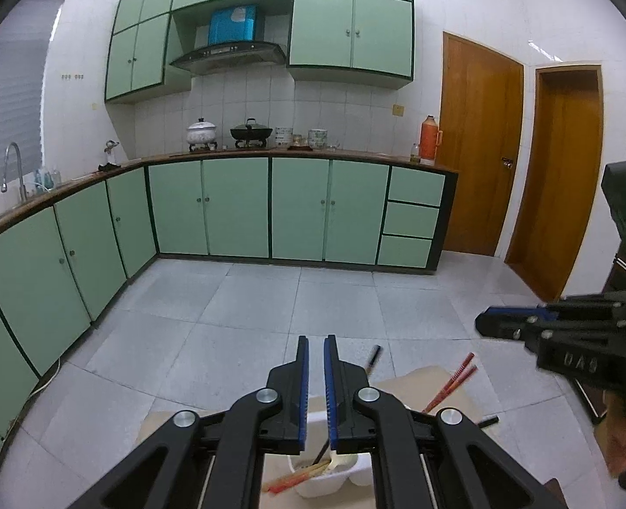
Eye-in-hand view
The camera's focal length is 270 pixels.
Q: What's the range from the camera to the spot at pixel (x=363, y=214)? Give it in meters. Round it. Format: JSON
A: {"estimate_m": 1.65}
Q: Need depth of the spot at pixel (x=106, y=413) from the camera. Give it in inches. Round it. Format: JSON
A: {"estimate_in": 27}
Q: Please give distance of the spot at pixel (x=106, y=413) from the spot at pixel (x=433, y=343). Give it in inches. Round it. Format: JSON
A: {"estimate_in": 61}
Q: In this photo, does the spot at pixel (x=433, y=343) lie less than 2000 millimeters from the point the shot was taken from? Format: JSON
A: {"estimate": true}
